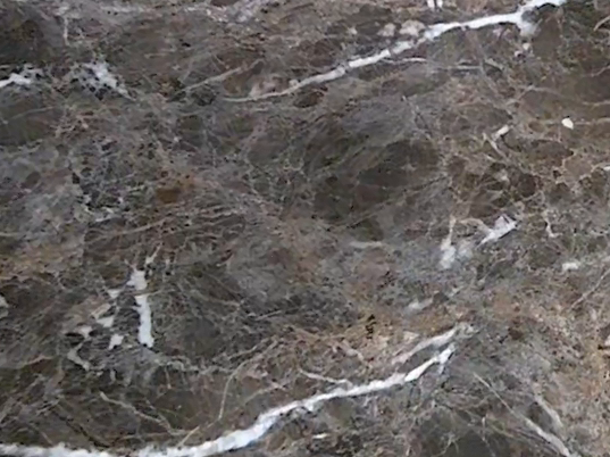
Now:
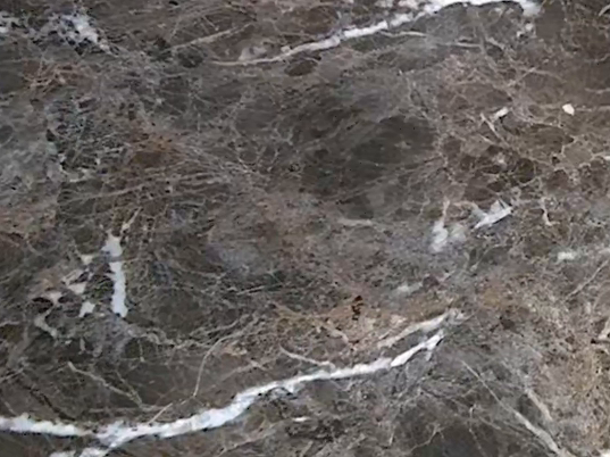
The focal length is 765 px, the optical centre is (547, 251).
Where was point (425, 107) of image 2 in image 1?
[429, 129]
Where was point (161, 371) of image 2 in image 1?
[187, 396]
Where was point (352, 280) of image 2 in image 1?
[365, 300]
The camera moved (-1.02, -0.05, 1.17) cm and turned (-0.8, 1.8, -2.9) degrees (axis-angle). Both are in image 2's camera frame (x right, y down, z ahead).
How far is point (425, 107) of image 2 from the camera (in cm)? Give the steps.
In image 1: (429, 129)
Lens distortion: small, but non-square pixels can throw off triangulation
Depth ~ 40.4 cm
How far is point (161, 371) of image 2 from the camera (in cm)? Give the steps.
In image 1: (187, 396)
Lens distortion: small, but non-square pixels can throw off triangulation
Depth ~ 33.7 cm
